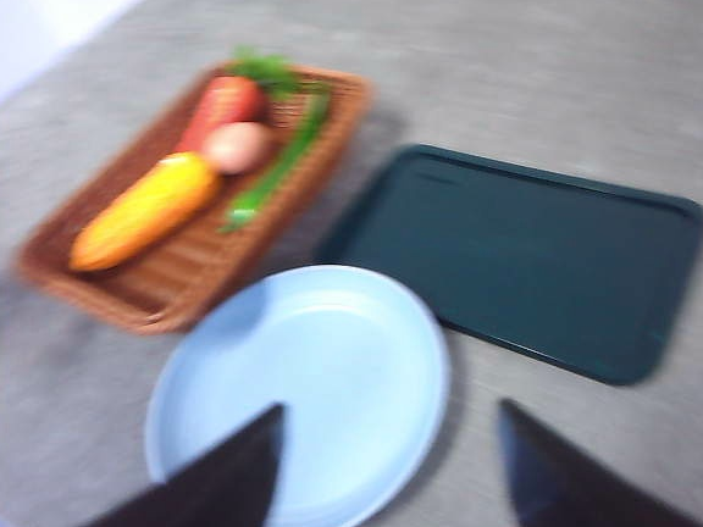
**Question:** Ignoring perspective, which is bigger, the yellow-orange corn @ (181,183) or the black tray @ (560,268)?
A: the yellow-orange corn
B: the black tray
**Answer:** B

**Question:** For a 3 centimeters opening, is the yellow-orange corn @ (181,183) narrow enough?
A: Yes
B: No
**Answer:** B

